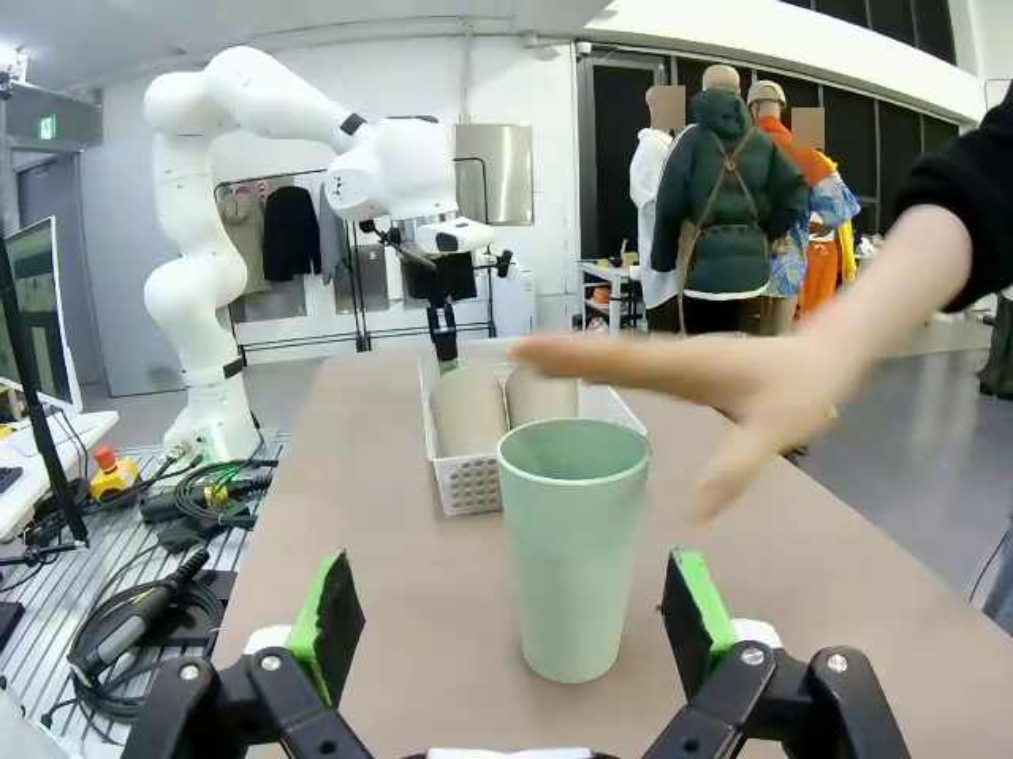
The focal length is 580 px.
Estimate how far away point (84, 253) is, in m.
3.241
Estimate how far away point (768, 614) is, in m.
0.390
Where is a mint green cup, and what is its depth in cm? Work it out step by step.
Position in the image: (607, 457)
Opposite edges: (513, 551), (633, 551)
Span in pixels = 633 - 513 = 120 px
True span ≈ 6.8 cm
Depth = focal length · true span / span in pixels = 580 · 6.8 / 120 = 32.9 cm
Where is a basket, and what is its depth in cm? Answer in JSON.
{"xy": [466, 478], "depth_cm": 52.4}
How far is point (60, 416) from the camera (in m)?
1.060
